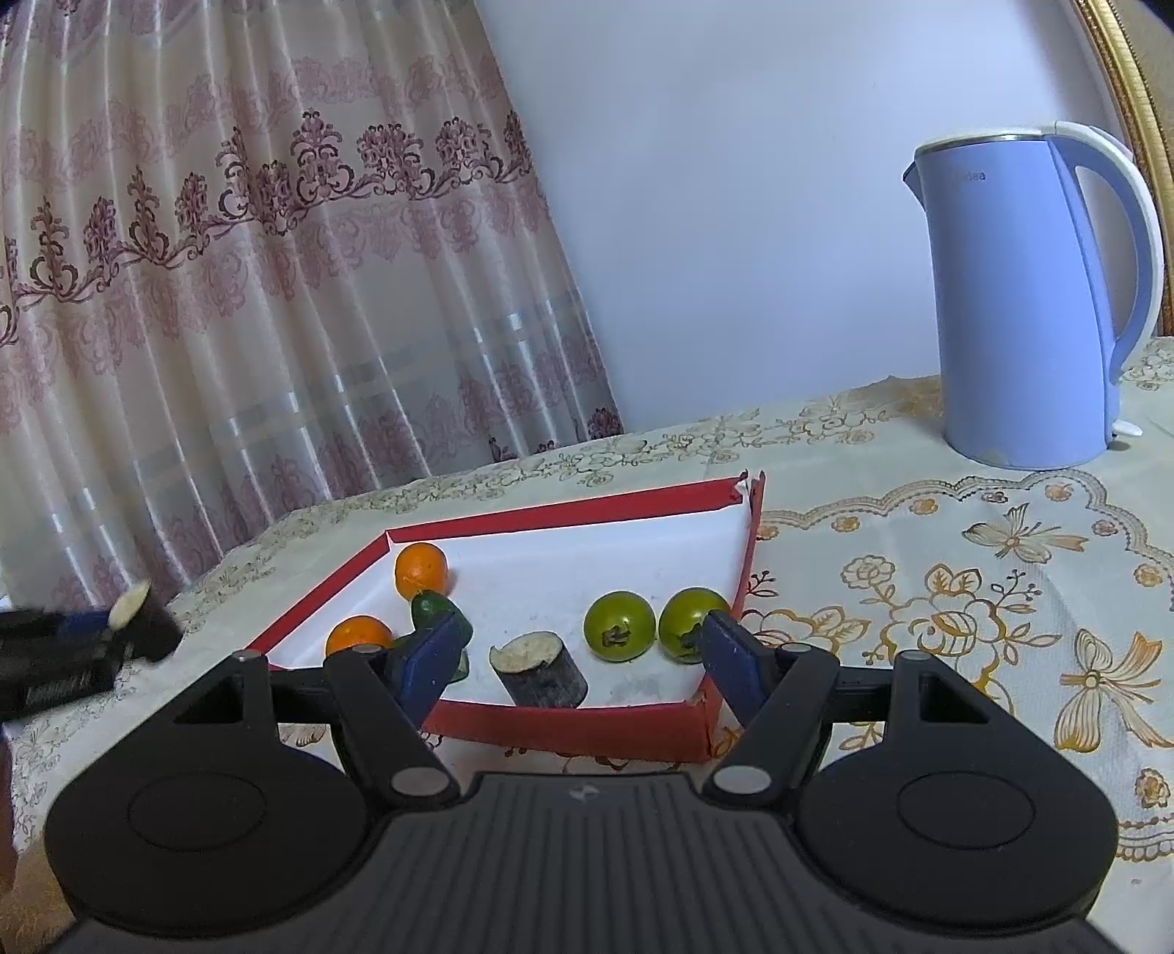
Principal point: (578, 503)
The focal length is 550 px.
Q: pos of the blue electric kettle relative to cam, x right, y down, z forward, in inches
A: (11.1, -4.4, 9.6)
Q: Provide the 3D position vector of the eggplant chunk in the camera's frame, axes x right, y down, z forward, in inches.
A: (-0.7, 3.1, 8.8)
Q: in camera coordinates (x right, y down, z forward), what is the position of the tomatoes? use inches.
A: (0.7, 2.5, 9.7)
